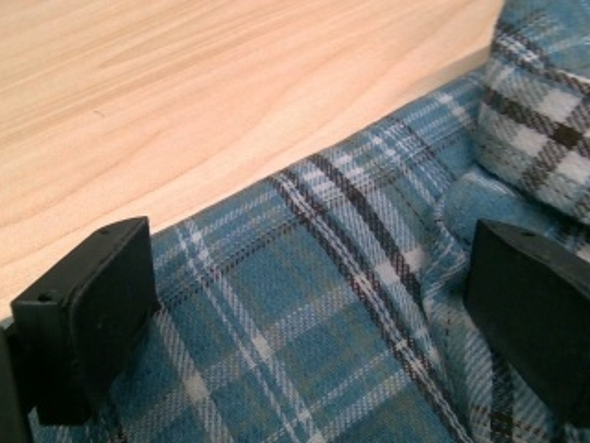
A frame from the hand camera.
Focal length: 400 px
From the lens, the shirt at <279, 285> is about 10.7 centimetres away.
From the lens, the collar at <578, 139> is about 9.4 centimetres away.
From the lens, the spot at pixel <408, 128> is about 12.1 centimetres away.
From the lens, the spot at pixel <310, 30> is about 17.0 centimetres away.
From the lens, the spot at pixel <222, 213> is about 11.8 centimetres away.
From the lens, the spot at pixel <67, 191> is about 13.4 centimetres away.
